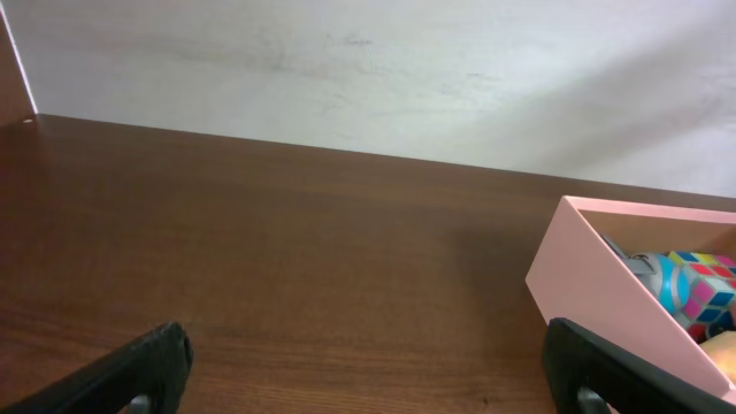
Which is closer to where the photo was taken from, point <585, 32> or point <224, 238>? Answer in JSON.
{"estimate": "point <224, 238>"}

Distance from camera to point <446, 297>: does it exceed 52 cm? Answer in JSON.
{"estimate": false}

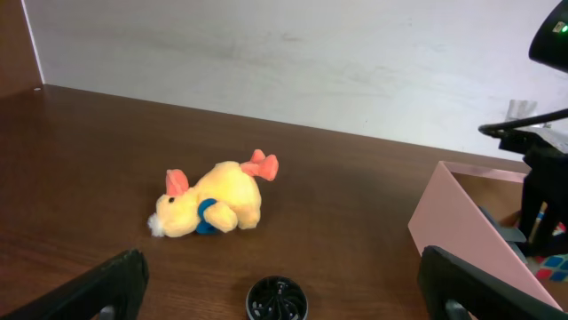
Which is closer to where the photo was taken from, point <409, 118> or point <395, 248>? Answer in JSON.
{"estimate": "point <395, 248>"}

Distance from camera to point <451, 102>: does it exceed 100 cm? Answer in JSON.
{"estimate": false}

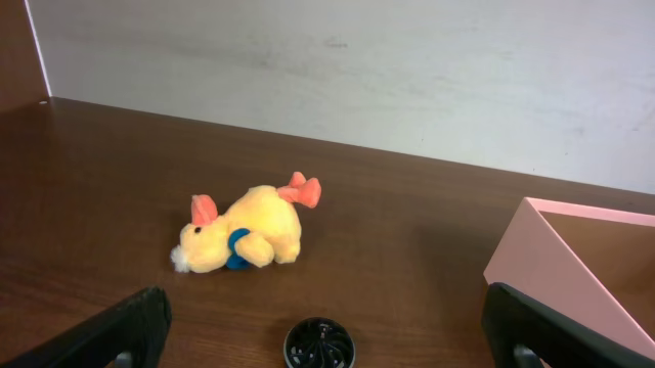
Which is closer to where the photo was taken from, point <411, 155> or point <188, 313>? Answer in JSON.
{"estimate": "point <188, 313>"}

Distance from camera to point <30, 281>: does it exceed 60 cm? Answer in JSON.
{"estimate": false}

